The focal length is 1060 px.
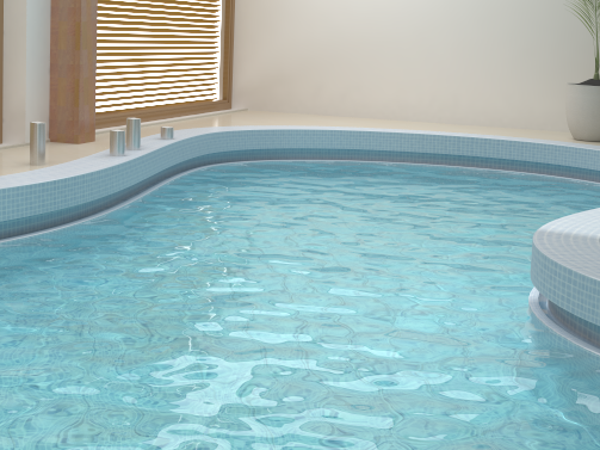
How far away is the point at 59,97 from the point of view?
959cm

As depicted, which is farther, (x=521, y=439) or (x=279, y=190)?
(x=279, y=190)

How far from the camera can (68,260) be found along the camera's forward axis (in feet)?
20.2

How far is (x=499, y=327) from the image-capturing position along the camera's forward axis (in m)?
5.06

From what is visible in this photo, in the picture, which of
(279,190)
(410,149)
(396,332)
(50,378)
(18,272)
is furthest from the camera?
(410,149)

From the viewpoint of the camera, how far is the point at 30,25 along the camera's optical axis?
9.20 metres

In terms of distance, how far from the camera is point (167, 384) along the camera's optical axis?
412 centimetres

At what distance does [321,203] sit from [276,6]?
6.16 meters

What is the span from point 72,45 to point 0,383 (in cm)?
587

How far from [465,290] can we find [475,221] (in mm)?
2240

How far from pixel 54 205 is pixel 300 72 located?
7488 mm

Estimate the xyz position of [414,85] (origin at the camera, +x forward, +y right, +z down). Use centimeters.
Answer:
(1357, 148, -181)

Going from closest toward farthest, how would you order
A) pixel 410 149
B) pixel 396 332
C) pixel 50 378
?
1. pixel 50 378
2. pixel 396 332
3. pixel 410 149

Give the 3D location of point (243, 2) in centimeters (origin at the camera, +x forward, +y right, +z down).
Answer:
(1412, -75, -298)

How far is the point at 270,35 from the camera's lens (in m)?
14.1

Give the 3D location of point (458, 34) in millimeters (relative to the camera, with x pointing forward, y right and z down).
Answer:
(13292, 2023, -2435)

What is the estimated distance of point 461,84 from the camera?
13386mm

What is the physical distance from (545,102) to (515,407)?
965 centimetres

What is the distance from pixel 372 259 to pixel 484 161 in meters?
5.01

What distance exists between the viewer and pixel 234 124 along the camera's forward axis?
1213 cm

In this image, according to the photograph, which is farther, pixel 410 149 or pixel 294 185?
pixel 410 149

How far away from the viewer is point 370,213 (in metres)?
8.12

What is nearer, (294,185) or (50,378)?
(50,378)
